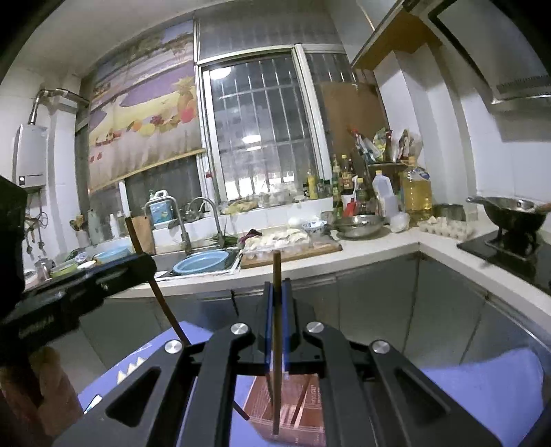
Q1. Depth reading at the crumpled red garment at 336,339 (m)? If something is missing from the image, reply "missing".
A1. missing

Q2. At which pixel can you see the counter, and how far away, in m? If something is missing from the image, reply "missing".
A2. 379,246, 0.75 m

